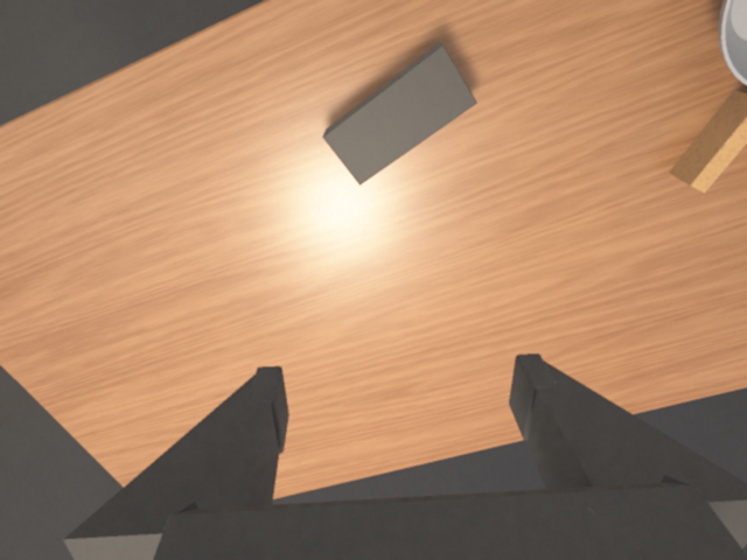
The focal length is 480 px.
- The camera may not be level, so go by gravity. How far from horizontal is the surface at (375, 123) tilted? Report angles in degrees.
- 0°
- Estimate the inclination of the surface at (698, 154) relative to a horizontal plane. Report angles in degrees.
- 90°
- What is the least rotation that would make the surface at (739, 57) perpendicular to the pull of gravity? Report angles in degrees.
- 54°
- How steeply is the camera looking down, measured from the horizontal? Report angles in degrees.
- 60°
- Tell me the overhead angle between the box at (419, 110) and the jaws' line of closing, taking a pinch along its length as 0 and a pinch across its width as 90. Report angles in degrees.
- 35°
